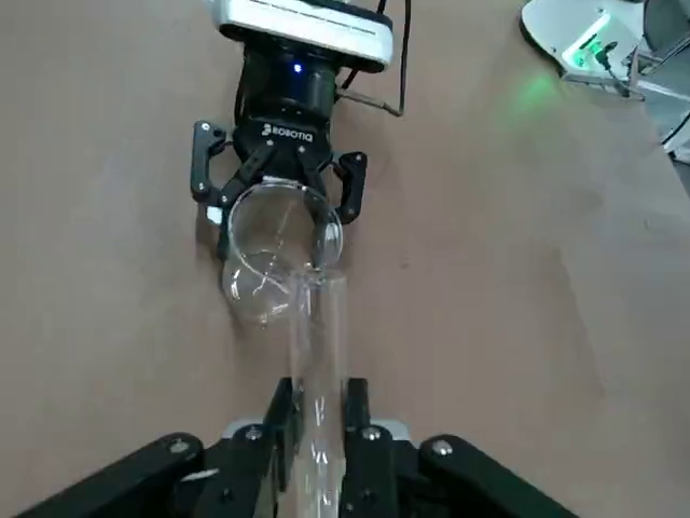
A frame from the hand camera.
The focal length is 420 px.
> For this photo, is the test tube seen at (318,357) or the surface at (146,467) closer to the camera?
the surface at (146,467)
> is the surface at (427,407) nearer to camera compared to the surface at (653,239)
yes
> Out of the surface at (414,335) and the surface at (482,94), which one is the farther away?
the surface at (482,94)
